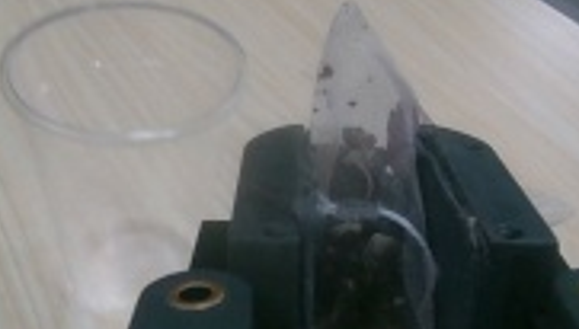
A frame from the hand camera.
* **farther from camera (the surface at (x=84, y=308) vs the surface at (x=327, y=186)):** the surface at (x=84, y=308)
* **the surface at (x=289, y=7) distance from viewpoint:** 42 centimetres
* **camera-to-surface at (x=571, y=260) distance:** 29 centimetres
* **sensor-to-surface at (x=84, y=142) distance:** 18 centimetres
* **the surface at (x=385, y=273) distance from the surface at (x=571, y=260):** 24 centimetres
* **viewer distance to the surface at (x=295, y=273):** 8 centimetres
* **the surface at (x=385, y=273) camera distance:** 8 centimetres
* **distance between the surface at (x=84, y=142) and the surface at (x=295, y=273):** 12 centimetres
